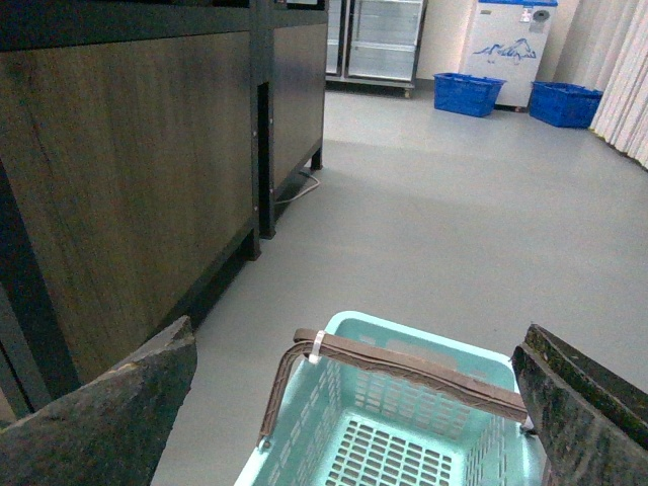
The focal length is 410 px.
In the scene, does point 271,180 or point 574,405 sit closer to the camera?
point 574,405

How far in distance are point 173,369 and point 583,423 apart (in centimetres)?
8.2

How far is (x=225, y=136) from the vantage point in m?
0.819

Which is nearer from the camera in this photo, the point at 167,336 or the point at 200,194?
the point at 167,336

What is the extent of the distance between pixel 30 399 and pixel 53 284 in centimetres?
15.1

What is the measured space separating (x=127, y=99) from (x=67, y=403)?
54.6 cm

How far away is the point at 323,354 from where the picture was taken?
0.427m

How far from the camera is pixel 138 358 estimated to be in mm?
79

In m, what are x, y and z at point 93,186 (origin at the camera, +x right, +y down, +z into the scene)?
(-0.278, -0.075, 0.486)

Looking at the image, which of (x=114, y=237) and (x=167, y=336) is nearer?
(x=167, y=336)

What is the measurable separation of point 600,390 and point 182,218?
27.72 inches

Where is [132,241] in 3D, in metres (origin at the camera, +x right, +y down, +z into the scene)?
(-0.273, -0.010, 0.574)

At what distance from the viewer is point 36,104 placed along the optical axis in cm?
39.6

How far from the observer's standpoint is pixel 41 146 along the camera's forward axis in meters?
0.407

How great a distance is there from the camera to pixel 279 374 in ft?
1.428

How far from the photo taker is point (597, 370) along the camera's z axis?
0.257 ft

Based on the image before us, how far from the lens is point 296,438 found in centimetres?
49.9

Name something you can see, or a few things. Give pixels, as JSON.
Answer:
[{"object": "cable", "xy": [305, 191]}]
